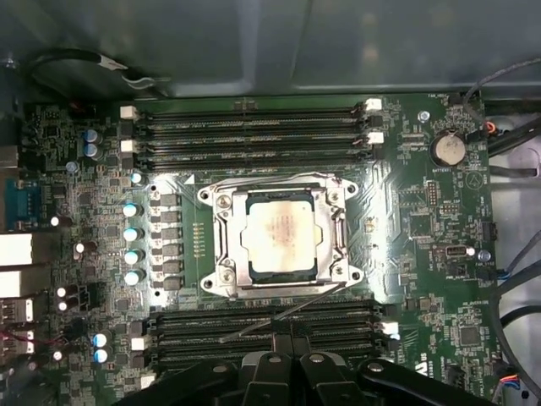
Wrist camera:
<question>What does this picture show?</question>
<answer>A black gripper reaches in from the bottom edge over a green computer motherboard in a metal case, with a processor in a metal frame near the middle and memory slots above and below it.</answer>
<question>How far from the camera would you say the cpu @ (279, 238) is? Roughly is fine. Spell it out.</question>
<answer>Twenty-one centimetres</answer>
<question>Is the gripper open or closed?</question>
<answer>It looks closed.</answer>
<question>camera to the motherboard @ (406, 212) distance pls
Roughly is fine. Spell it out.</question>
<answer>Twenty-two centimetres</answer>
<question>Not the pixel distance, the real one: how far is the motherboard @ (406, 212) from the cpu @ (279, 238)? Roughly is fine. Spell it out.</question>
<answer>Nine centimetres</answer>
